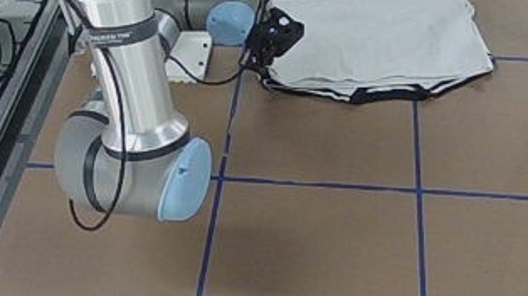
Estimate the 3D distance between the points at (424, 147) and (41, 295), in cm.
79.9
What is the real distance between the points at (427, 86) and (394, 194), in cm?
30.9
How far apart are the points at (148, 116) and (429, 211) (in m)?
0.626
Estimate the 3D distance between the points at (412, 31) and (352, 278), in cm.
69.7
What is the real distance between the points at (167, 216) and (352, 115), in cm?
62.0
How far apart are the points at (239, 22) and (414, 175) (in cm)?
46.4
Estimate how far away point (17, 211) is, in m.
1.205
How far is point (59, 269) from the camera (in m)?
1.135
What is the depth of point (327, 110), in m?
1.365
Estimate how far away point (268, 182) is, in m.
1.251
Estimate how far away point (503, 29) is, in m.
1.520
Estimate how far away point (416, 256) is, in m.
1.153
